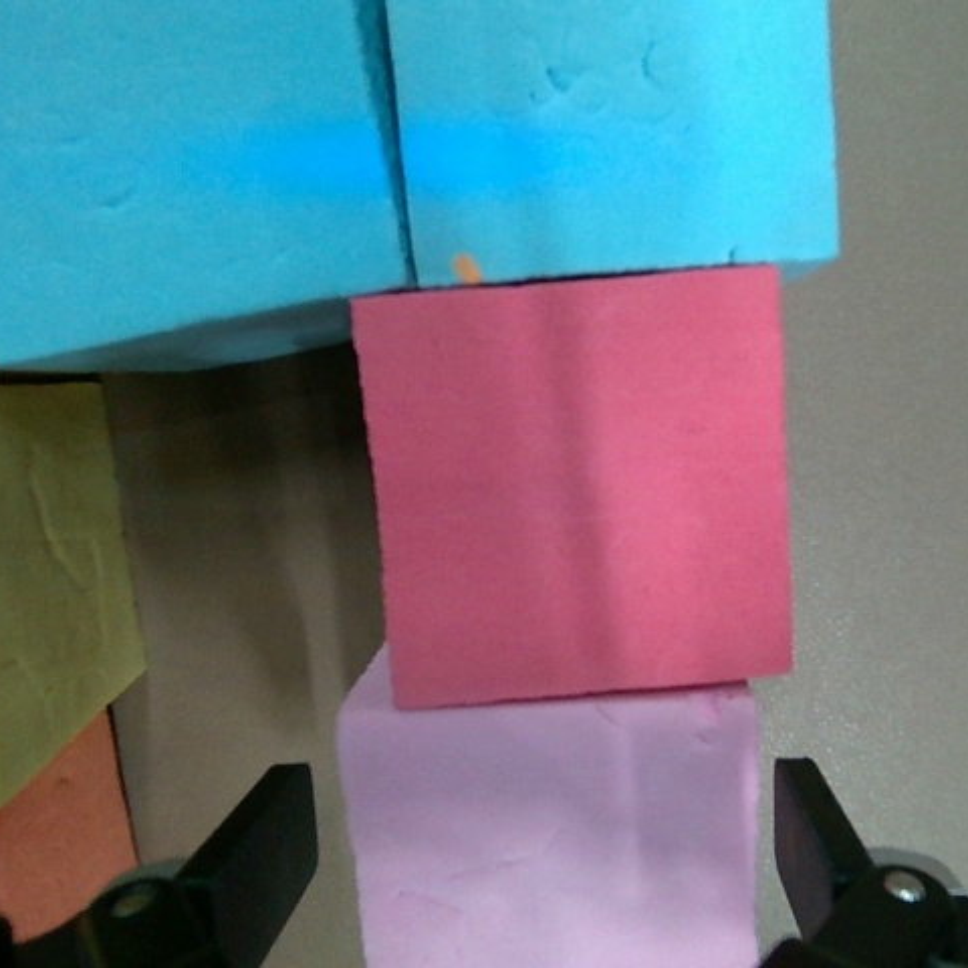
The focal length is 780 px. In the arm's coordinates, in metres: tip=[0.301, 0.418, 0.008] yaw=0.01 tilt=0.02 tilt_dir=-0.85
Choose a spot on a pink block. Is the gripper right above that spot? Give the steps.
Pink block: pixel (555, 827)
Going straight down, the gripper lands at: (545, 771)
Gap right in the picture ≈ 0.003 m
Gap up in the picture ≈ 0.014 m, after correcting for the viewing angle (in raw pixels, the point is below the landing spot)
Picture right, in the arm's axes = (cos(yaw), sin(yaw)) = (cos(0.01), sin(0.01)) = (1.000, 0.010)
Picture up, in the arm's axes = (-sin(yaw), cos(yaw)) = (-0.010, 1.000)
Move = gap right · picture right + gap up · picture up = 0.003 · (1.000, 0.010) + 0.014 · (-0.010, 1.000) = (0.003, 0.014) m
Target = tip + move = (0.301, 0.418) + (0.003, 0.014) = (0.304, 0.432) m
Length of the move = √(0.003² + 0.014²) = 0.014 m
Lined up (within 0.02 m)? 0.014 < 0.02, so yes
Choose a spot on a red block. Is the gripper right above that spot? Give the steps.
Red block: pixel (577, 474)
Going straight down, the gripper lands at: (545, 771)
Gap right in the picture ≈ 0.008 m
Gap up in the picture ≈ 0.068 m
Picture right, in the arm's axes = (cos(yaw), sin(yaw)) = (cos(0.01), sin(0.01)) = (1.000, 0.010)
Picture up, in the arm's axes = (-sin(yaw), cos(yaw)) = (-0.010, 1.000)
Move = gap right · picture right + gap up · picture up = 0.008 · (1.000, 0.010) + 0.068 · (-0.010, 1.000) = (0.007, 0.068) m
Target = tip + move = (0.301, 0.418) + (0.007, 0.068) = (0.308, 0.486) m
Length of the move = √(0.007² + 0.068²) = 0.068 m
Lined up (within 0.02 m)? 0.068 ≥ 0.02, so no
